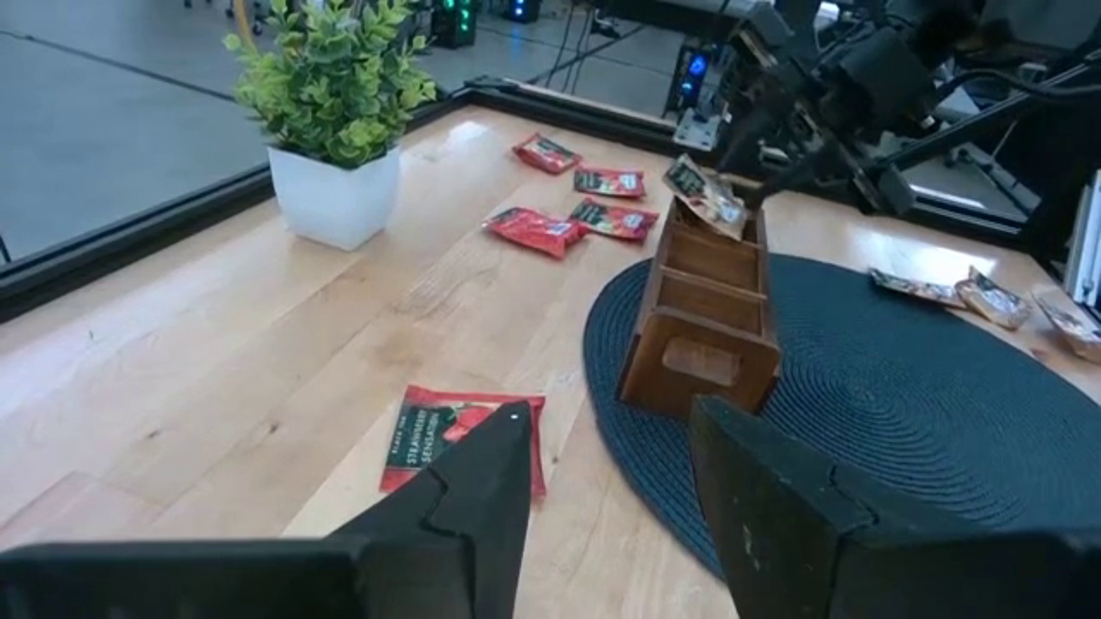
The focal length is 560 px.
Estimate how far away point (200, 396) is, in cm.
28.1
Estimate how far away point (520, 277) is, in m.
0.42
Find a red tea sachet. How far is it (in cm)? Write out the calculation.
Location: (621, 222)
Opposite edges: (572, 211), (650, 228)
Apparent span = sqrt((650 - 572)**2 + (228 - 211)**2) = 80 px
Real span ~ 7.3 cm
Distance from the camera = focal length * real span / apparent span = 560 * 7.3 / 80 = 51.1 cm
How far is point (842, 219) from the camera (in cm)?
63.8
